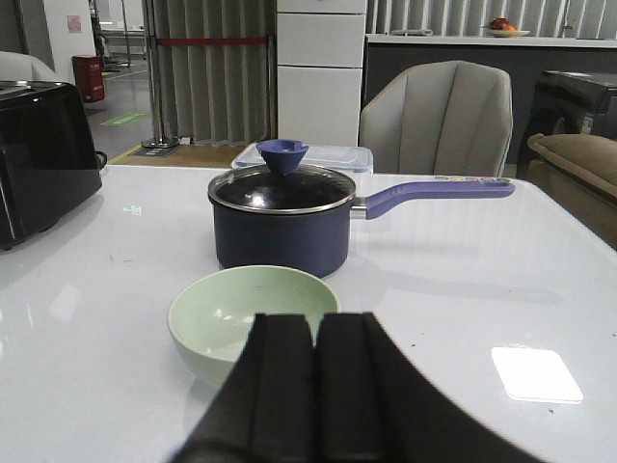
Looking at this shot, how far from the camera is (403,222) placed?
70.3 cm

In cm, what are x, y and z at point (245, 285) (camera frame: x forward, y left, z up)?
(44.4, 5.6, -6.1)

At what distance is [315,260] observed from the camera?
20.56 inches

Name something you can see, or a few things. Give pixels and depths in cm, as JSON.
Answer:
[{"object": "green bowl", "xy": [240, 314], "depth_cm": 44.9}]

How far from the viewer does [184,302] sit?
404 millimetres

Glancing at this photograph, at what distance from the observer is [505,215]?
0.74 meters

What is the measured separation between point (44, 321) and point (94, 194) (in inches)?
14.52

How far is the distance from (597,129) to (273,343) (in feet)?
6.24

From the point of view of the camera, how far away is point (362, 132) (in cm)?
158.6

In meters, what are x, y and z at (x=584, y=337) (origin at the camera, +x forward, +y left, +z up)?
(0.451, -0.263, -0.110)

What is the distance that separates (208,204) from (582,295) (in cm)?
51.8

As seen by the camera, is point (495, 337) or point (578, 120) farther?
point (578, 120)

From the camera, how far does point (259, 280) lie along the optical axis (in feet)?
1.46

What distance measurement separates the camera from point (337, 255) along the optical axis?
546 millimetres

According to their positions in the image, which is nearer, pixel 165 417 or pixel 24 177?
pixel 165 417

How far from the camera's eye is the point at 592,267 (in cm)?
58.1

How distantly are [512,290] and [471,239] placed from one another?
134mm

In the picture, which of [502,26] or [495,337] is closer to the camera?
[495,337]
